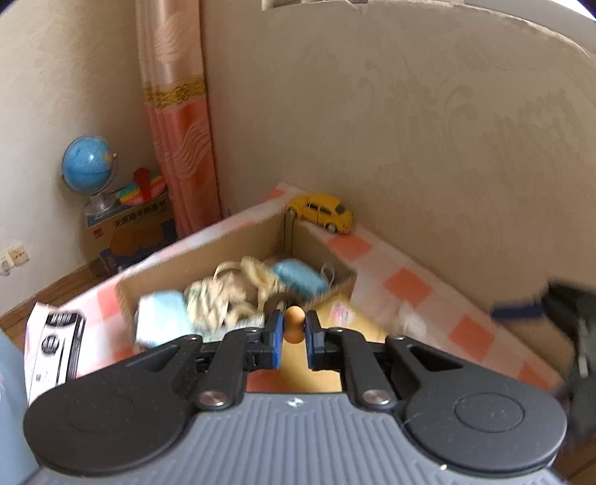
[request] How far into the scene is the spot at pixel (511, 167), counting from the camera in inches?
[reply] Somewhere near 9.0 in.
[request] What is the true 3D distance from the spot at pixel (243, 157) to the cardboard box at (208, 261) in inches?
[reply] Roughly 17.4 in.
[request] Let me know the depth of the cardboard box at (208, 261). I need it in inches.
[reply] Approximately 12.6 in.
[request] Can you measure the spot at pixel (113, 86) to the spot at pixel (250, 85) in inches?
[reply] 26.7 in
